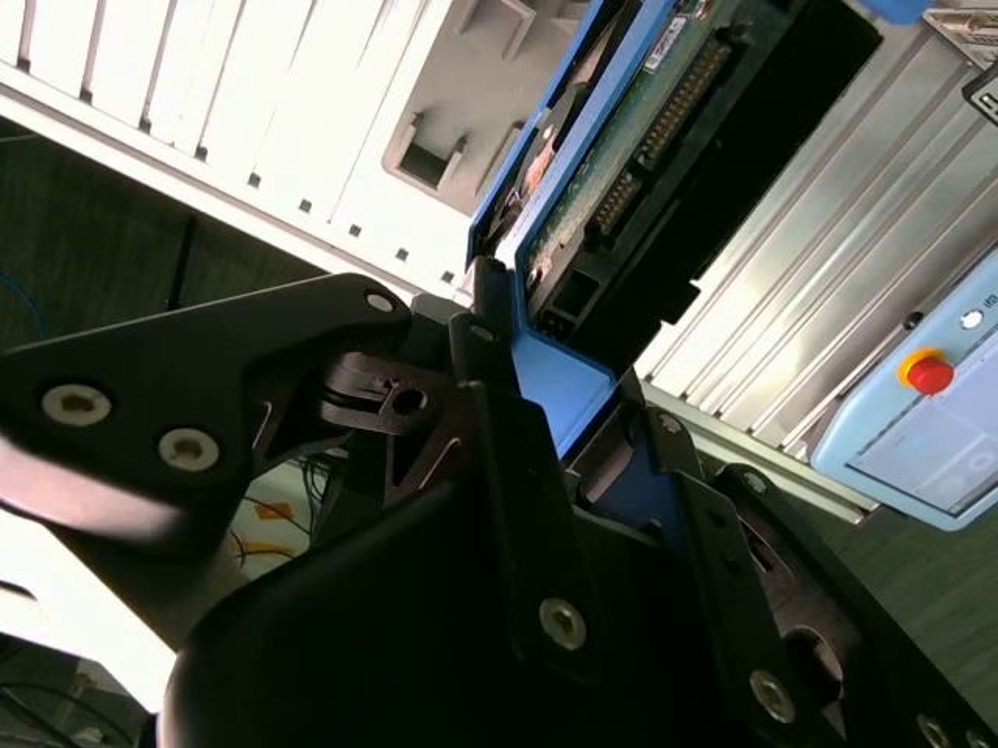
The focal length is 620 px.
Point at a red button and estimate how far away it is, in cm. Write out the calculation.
Position in the image: (930, 374)
Edges: (919, 392), (941, 359)
Span in the image = √((941 - 919)² + (392 - 359)²) = 40 px
True span ≈ 2.9 cm
Depth = focal length × true span / span in the image = 620 × 2.9 / 40 = 45.0 cm
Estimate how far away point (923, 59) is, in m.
0.415
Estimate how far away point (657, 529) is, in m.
0.102
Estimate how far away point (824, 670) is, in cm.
9.5
